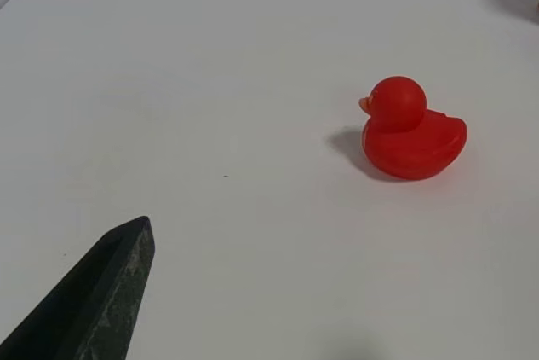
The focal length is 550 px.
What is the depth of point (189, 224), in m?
0.303
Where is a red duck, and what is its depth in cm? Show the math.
Pixel: (415, 140)
Edge pixels: (364, 98), (446, 166)
Apparent size = sqrt((446 - 364)**2 + (166 - 98)**2) = 107 px
Physical size ~ 6.1 cm
Depth = focal length * physical size / apparent size = 550 * 6.1 / 107 = 31.4 cm
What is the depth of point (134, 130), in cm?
36.5
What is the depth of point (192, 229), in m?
0.299
